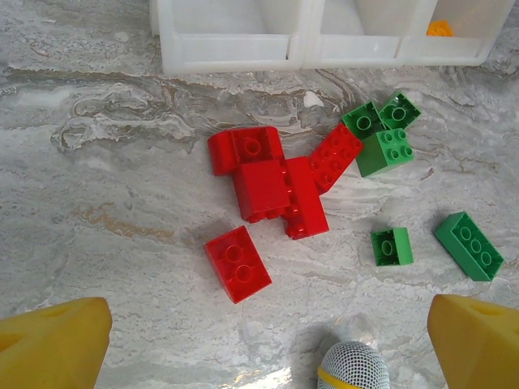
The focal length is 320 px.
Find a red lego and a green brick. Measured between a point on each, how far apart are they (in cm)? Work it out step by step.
Red lego: at (341, 146), depth ~ 28.7 cm
Green brick: at (467, 245), depth ~ 30.6 cm
Difference in the image plane ~ 15.8 cm
Depth difference = 30.6 - 28.7 = 1.9 cm
Distance = sqrt(difference in the image plane**2 + depth difference**2) = sqrt(15.8**2 + 1.9**2) = 15.9 cm
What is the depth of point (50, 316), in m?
0.078
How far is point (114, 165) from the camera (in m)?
0.242
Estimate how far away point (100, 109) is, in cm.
24.8
